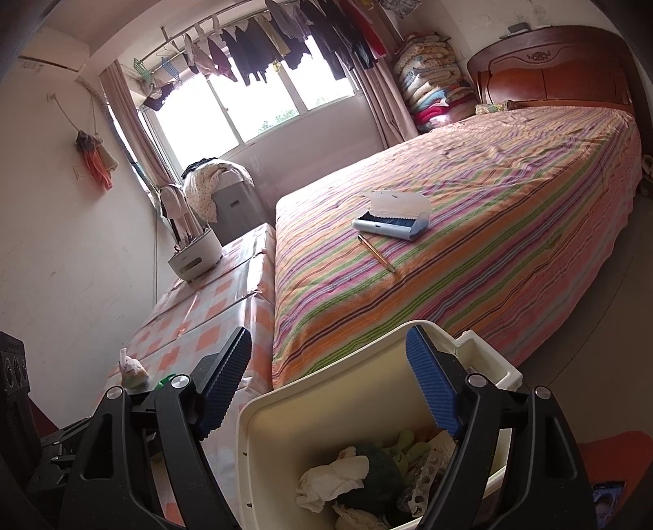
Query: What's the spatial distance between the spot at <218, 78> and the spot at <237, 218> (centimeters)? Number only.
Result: 161.1
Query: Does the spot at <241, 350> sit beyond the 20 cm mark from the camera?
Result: No
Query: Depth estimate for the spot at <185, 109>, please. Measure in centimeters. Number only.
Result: 205.1
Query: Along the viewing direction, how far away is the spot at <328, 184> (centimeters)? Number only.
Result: 111.7
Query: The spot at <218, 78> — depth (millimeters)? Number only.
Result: 1892
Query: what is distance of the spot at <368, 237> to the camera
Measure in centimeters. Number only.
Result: 42.3
